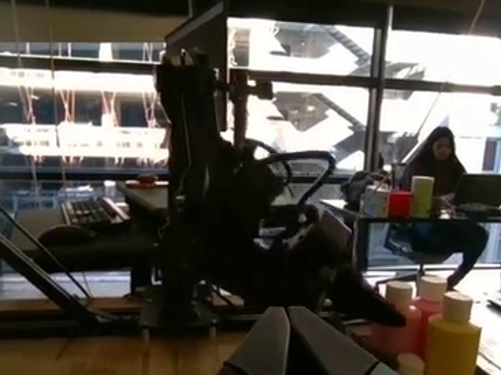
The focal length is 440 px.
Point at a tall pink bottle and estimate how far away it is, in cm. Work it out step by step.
Location: (393, 340)
Opposite edges: (391, 354), (405, 284)
Apparent size = √((405 − 391)² + (354 − 284)²) = 71 px
Real size ≈ 7.3 cm
Depth = focal length × real size ÷ apparent size = 440 × 7.3 ÷ 71 = 45.2 cm
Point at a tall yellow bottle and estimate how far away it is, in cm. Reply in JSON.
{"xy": [453, 334], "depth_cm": 42.1}
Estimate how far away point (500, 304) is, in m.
3.275
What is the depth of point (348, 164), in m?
3.685
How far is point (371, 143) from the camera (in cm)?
369.0
